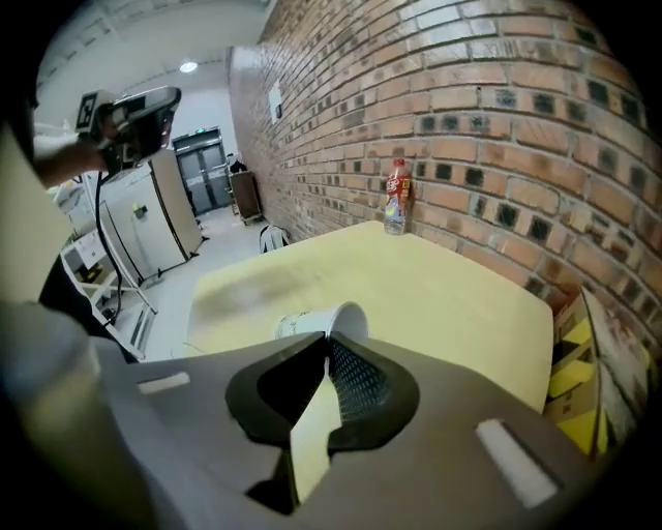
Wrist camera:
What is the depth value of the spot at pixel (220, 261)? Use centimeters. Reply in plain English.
Looking through the camera, the spot at pixel (220, 261) is about 176.6cm away.
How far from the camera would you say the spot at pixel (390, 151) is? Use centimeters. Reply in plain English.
The spot at pixel (390, 151) lies at roughly 39.7cm from the camera.
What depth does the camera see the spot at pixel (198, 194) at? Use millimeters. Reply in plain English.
The spot at pixel (198, 194) has a depth from the camera of 3903mm.
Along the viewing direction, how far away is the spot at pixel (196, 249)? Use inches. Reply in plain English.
The distance from the camera to the spot at pixel (196, 249) is 82.6in.
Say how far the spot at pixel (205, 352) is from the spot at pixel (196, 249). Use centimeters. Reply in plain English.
The straight-line distance between the spot at pixel (205, 352) and the spot at pixel (196, 249) is 283.6cm.
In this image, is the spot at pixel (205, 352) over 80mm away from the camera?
Yep.
